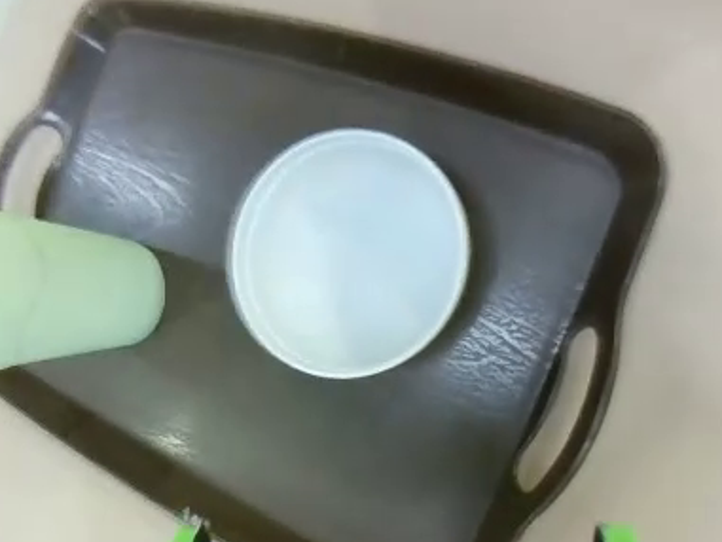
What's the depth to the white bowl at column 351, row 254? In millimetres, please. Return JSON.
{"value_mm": 357}
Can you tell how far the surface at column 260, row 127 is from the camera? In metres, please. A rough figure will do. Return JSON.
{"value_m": 0.39}
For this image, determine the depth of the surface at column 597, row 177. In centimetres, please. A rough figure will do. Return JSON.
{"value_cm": 32}
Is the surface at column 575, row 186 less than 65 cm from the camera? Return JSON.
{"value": true}
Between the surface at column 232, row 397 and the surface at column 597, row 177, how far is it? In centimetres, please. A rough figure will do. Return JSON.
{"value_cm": 23}
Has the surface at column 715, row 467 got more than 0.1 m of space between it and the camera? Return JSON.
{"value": true}
